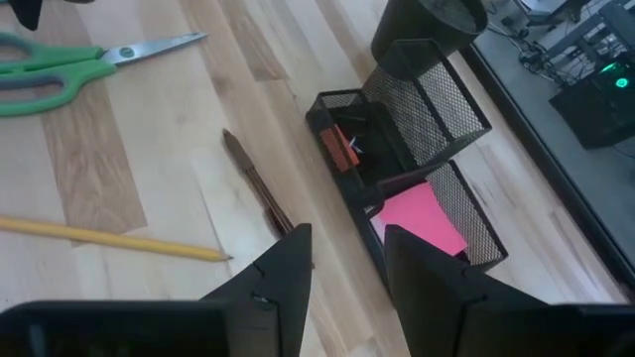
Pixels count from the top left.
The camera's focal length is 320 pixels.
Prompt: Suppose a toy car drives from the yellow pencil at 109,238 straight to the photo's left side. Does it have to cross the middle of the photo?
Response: no

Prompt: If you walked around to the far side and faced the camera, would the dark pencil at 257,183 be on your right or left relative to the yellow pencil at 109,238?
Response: left

